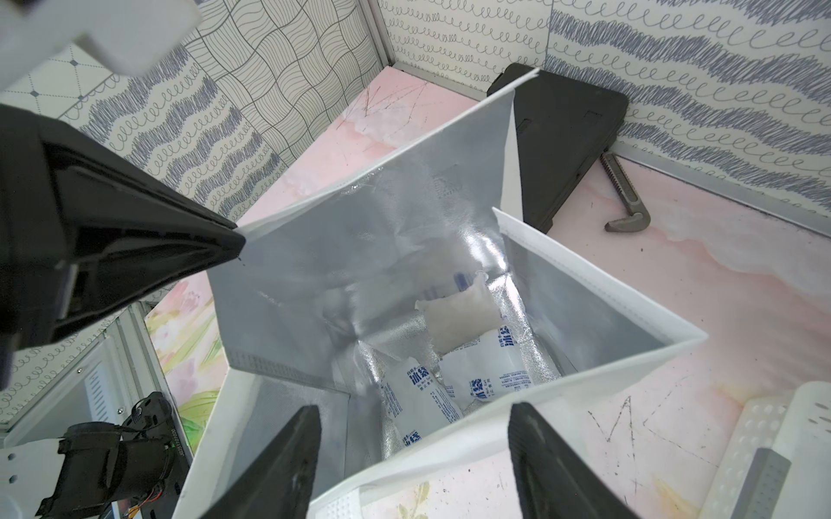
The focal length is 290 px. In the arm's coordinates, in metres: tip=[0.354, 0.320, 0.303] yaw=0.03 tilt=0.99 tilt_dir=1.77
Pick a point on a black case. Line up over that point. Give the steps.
Black case: at (569, 114)
Going straight down, the gripper lands at: (471, 424)
Error right in the image ≈ 0.166 m
Error up in the image ≈ 0.346 m
Image right, in the arm's axes = (cos(yaw), sin(yaw)) = (cos(0.03), sin(0.03)) = (1.000, 0.030)
Image up, in the arm's axes = (-sin(yaw), cos(yaw)) = (-0.030, 1.000)
Move = error right × image right + error up × image up = 0.166 × (1.000, 0.030) + 0.346 × (-0.030, 1.000) = (0.156, 0.351) m
Target = tip + move = (0.354, 0.320) + (0.156, 0.351) = (0.510, 0.671) m
Length of the move = √(0.156² + 0.351²) = 0.384 m
Lined up before the move (within 0.02 m)? 0.384 ≥ 0.02, so no
